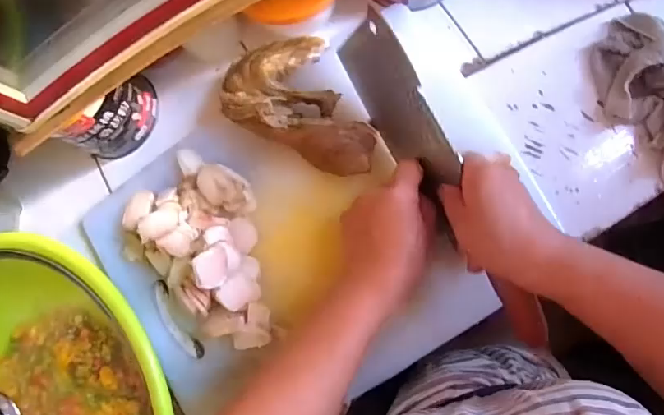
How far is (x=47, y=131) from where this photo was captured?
376 millimetres

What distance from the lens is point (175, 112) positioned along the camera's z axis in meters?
0.510

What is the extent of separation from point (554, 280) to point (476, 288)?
15.8 cm

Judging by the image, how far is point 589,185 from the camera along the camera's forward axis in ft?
1.539

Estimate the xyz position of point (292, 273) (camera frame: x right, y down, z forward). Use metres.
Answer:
(-0.036, 0.061, 0.468)

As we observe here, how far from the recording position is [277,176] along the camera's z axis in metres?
0.494

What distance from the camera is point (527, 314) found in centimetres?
36.8

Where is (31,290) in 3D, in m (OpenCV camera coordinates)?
(-0.353, 0.086, 0.513)

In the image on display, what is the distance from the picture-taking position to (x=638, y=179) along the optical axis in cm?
46.2

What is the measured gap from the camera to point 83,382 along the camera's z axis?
1.457 ft

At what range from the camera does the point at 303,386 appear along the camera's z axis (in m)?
0.336

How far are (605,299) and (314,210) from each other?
0.276 metres

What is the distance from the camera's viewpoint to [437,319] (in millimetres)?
462

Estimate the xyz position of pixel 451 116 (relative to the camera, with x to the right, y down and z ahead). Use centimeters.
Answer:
(11.7, -9.1, 48.4)
